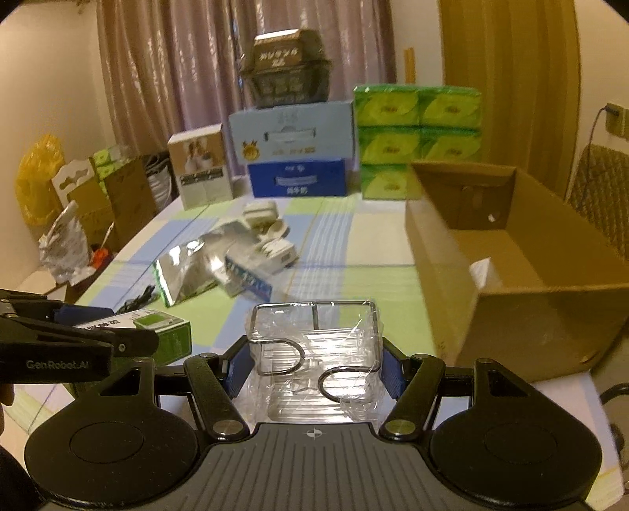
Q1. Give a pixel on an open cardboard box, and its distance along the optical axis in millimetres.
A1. (511,267), 382 millimetres

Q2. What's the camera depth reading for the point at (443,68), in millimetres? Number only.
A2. 570

